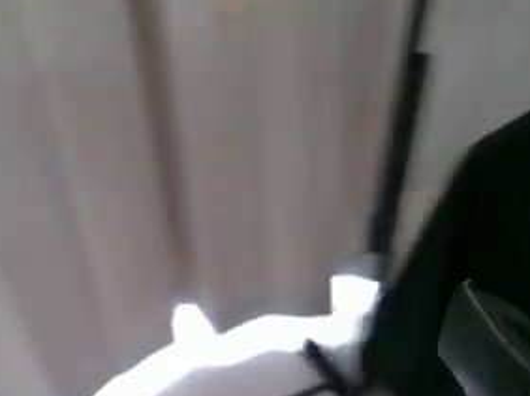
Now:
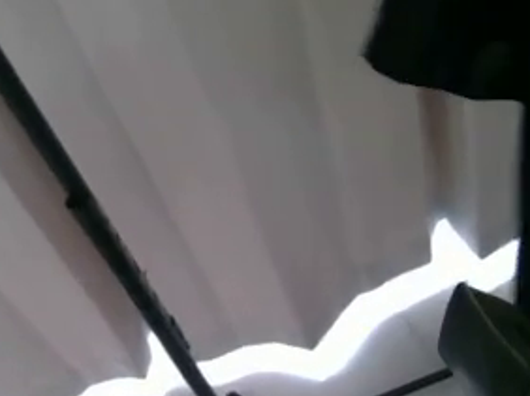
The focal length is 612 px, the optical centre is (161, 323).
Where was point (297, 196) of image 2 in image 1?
[53, 276]
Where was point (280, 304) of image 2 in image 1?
[33, 376]
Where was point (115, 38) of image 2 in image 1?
out of view
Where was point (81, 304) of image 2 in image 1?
out of view
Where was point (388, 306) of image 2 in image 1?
[140, 382]
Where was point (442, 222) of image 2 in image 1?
[185, 306]
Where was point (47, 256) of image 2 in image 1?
out of view
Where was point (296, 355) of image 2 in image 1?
out of view
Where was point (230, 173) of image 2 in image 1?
out of view
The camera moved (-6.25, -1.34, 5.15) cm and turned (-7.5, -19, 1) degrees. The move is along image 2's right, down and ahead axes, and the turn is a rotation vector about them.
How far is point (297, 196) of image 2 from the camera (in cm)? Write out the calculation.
Same point in image 1: (53, 276)
Lens distortion: small
With the camera's turn undone = (53, 276) rotated by (7.5, 19, -1) degrees = (256, 194)
Parallax in x = 256 − 297 = -41 px
Pixels from centre = 256 − 161 = 95 px
Depth = (focal length × move right − pixels from centre × move ahead) ÷ parallax = (612 × (-6.25) − 95 × 5.15) ÷ (-41) = (-3825 − 489.25) ÷ (-41) = -4314.25 ÷ (-41) = 105.2 cm
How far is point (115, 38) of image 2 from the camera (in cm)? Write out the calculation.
Same point in image 1: out of view, so can't triangulate
Estimated depth ≈ 80.5 cm
